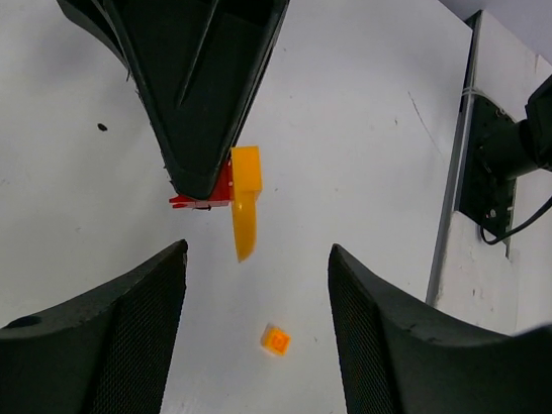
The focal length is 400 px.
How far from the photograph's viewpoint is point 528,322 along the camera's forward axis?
48.4 centimetres

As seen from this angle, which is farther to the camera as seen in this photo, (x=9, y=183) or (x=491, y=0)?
(x=491, y=0)

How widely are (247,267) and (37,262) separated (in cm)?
15.4

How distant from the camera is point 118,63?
332mm

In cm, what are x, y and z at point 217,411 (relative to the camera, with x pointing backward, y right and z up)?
(-28.9, -4.3, -15.0)

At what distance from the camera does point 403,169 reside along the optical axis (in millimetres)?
453

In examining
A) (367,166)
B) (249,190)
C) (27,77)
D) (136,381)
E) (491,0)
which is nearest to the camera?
(136,381)

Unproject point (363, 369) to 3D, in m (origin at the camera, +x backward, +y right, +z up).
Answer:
(-0.093, 0.020, -0.038)

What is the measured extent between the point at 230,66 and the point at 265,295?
225 millimetres

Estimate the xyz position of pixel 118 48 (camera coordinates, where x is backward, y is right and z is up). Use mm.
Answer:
(-167, -67, 68)

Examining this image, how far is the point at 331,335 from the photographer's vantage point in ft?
1.145

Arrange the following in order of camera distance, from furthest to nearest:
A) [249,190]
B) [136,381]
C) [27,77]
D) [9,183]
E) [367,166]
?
[367,166] > [27,77] > [9,183] > [249,190] > [136,381]

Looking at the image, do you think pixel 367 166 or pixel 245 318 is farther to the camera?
pixel 367 166

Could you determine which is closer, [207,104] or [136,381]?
[136,381]

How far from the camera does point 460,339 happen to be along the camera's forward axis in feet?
0.209

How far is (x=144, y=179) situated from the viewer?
31.4cm

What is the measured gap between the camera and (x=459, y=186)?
0.478 metres

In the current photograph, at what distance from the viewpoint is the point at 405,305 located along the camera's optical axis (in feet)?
0.292

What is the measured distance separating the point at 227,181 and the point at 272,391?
0.740 ft

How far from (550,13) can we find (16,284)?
2.565 ft

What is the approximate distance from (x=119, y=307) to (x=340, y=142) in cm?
36.1

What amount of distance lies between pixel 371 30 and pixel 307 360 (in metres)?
0.404

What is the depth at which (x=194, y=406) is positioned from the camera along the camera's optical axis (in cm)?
28.3
